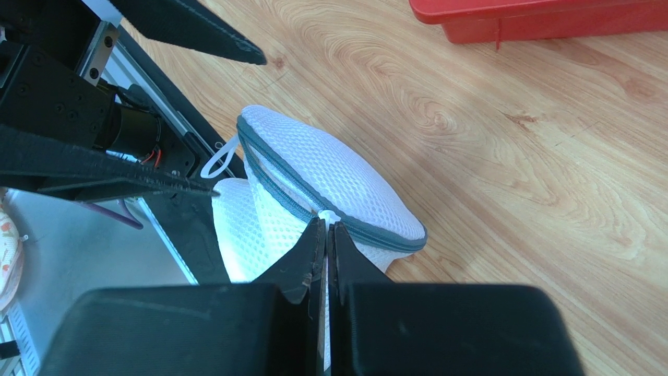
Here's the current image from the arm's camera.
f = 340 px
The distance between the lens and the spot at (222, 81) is 0.432m.
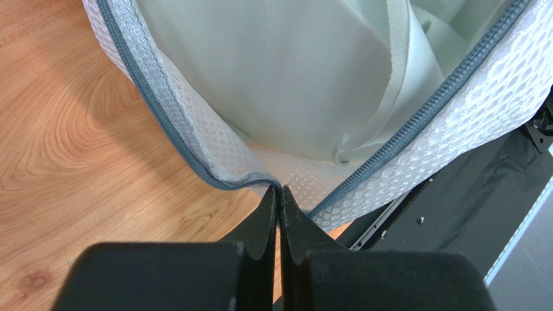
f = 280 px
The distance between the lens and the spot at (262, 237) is 0.083m.
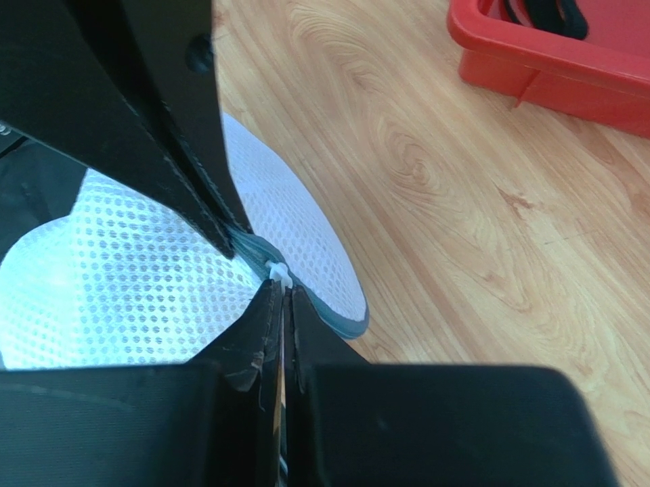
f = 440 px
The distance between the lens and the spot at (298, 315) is 0.110m.
